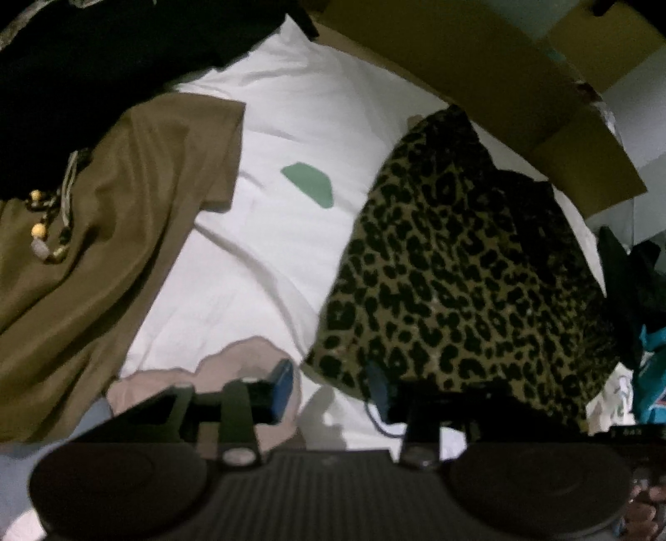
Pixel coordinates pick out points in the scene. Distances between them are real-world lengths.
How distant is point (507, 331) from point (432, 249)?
0.409ft

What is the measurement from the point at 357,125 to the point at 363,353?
248 mm

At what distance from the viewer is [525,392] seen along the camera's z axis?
27.3 cm

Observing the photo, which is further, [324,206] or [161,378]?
[324,206]

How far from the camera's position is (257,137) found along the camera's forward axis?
25.9 centimetres

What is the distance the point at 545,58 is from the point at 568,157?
0.20 m

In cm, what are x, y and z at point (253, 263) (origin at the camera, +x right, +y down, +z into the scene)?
(-6.1, -1.3, 21.8)

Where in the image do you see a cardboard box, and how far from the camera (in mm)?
(479, 71), 397 mm

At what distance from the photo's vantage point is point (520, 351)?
290 mm

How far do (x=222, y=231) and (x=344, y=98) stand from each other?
0.23m

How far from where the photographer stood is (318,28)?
0.42 meters

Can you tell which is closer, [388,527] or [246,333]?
[388,527]

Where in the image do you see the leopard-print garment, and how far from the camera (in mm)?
(466,266), 300 mm

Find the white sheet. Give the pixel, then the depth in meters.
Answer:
(258, 258), 0.220 meters

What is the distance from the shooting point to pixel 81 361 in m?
0.14

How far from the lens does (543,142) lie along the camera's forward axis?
1.422 feet

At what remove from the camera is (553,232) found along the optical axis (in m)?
0.38

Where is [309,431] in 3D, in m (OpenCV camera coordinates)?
(-0.019, 0.102, 0.193)

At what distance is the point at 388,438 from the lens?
0.21m

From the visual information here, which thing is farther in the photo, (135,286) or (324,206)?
(324,206)
